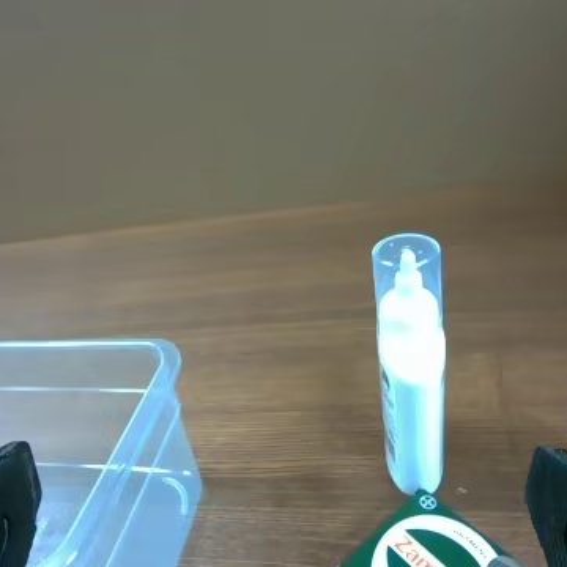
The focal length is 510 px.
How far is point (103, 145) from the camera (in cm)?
59.2
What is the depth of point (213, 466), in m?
0.314
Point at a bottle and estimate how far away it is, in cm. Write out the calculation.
Pixel: (407, 252)
Edge pixels: (379, 365), (444, 361)
Span in the image = √((444 − 379)² + (365 − 361)²) = 65 px
Actual span ≈ 2.8 cm
Depth = focal length × actual span ÷ span in the image = 510 × 2.8 ÷ 65 = 22.0 cm
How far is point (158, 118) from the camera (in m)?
0.570
